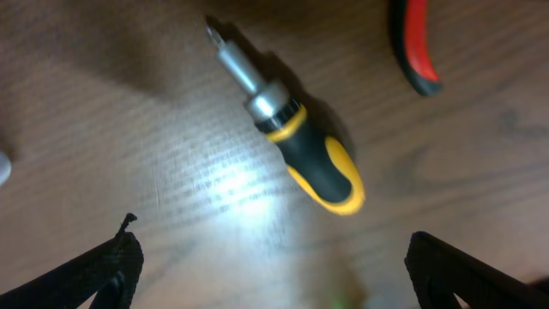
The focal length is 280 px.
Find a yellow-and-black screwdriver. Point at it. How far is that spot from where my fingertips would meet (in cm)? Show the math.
Where the fingertips would meet: at (271, 255), depth ≈ 9.5 cm
Yellow-and-black screwdriver: at (322, 171), depth ≈ 13.8 cm
Forward = object depth - fingertip depth = 13.8 - 9.5 = 4.3 cm
Right of the fingertips ≈ 2.5 cm
Down from the fingertips ≈ -2.6 cm
Total distance = sqrt(forward^2 + right^2 + down^2) = sqrt(4.3^2 + 2.5^2 + (-2.6)^2) = 5.6 cm
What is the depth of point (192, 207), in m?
0.17
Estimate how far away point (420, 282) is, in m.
0.09
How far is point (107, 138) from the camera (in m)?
0.14
